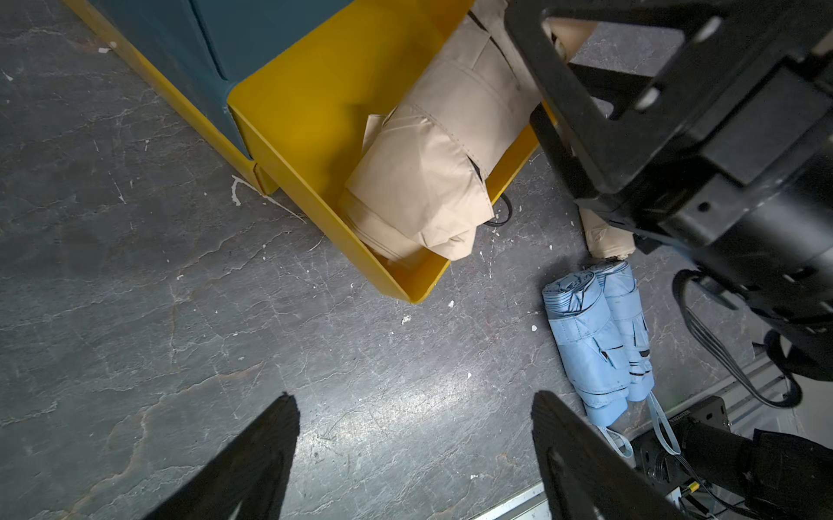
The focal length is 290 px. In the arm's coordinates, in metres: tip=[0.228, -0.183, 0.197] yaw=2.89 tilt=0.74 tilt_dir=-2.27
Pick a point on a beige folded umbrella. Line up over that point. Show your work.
Beige folded umbrella: pixel (433, 166)
Going straight down, the gripper lands at: (341, 345)
Offset right in the picture ~ 0.022 m
Offset up in the picture ~ 0.099 m
Picture right, in the arm's axes = (cos(yaw), sin(yaw)) = (cos(2.89), sin(2.89)) = (-0.969, 0.249)
Picture up, in the arm's axes = (-sin(yaw), cos(yaw)) = (-0.249, -0.969)
Move = offset right * picture right + offset up * picture up = 0.022 * (-0.969, 0.249) + 0.099 * (-0.249, -0.969) = (-0.046, -0.090) m
Goal = tip + move = (0.228, -0.183) + (-0.046, -0.090) = (0.182, -0.273) m
Distance to move = sqrt((-0.046)**2 + (-0.090)**2) = 0.101 m
Lined up before the move (within 0.02 m)? 0.101 >= 0.02, so no
